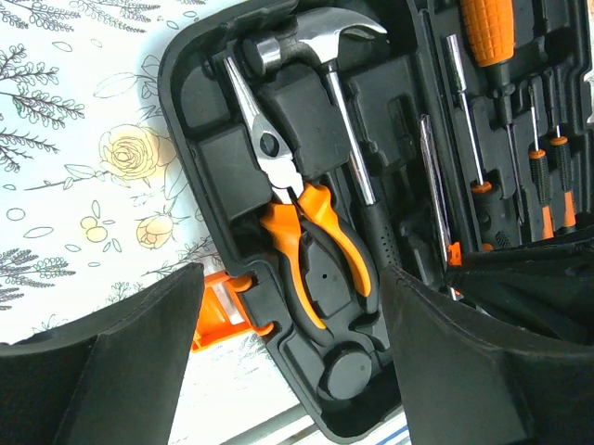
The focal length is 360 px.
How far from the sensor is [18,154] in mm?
152

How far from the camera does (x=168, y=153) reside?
0.18m

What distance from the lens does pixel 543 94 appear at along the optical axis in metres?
0.26

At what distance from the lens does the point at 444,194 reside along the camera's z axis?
22.6 centimetres

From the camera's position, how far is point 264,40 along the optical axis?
16.3 cm

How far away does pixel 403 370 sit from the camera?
0.12 metres

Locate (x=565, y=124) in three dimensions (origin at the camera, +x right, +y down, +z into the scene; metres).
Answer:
(0.207, -0.080, 0.277)

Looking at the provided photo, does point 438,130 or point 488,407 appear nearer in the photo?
point 488,407

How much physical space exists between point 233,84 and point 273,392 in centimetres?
18.6

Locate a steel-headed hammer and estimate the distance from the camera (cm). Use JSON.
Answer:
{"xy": [357, 163], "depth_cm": 20.2}

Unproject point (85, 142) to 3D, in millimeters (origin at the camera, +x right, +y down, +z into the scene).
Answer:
(-97, -39, 162)

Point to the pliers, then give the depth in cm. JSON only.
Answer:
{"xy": [336, 235], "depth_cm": 19.9}

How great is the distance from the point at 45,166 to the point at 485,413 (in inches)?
7.19

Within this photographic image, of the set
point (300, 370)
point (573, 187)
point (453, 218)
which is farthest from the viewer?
point (573, 187)

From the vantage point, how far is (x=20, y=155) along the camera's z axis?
0.15 m

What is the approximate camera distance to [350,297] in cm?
22.0

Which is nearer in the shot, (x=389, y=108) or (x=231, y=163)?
(x=231, y=163)

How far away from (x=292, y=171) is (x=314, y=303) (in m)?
0.08

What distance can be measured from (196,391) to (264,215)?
0.369 feet
